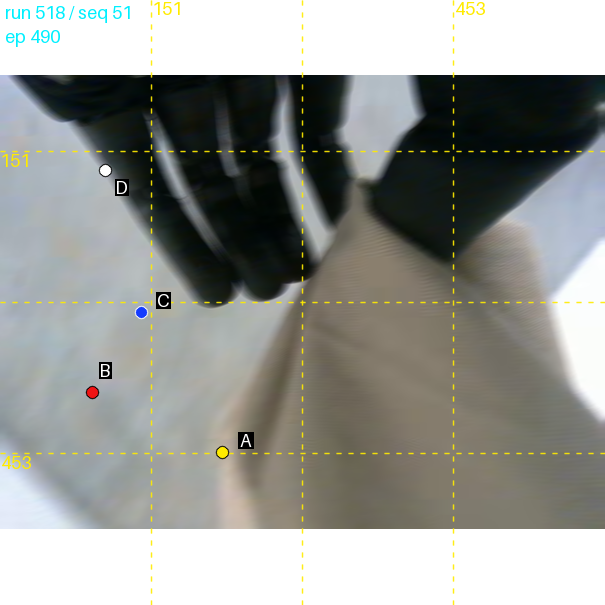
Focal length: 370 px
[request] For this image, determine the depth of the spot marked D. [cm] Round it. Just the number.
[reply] 50
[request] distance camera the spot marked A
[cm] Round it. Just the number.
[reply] 51
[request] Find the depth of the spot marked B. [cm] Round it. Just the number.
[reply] 47
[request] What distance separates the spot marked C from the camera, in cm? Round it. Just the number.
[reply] 49
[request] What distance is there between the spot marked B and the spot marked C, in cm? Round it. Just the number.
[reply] 12
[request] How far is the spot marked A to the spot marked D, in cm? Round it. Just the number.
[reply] 42
